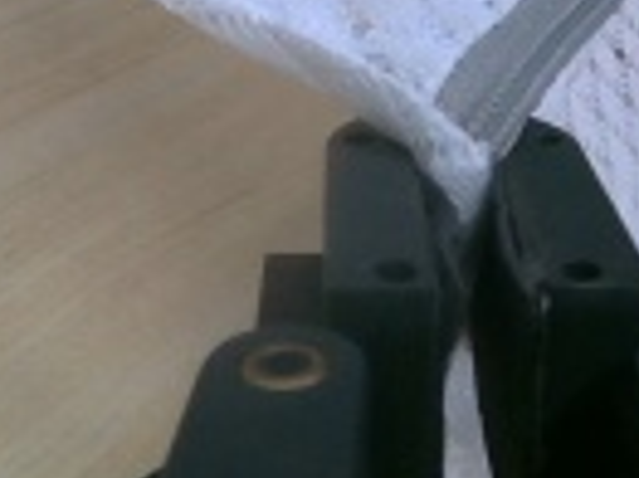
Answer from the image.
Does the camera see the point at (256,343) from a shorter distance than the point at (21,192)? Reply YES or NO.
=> YES
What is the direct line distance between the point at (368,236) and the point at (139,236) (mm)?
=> 77 millimeters
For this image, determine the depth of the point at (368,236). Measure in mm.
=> 86 millimeters
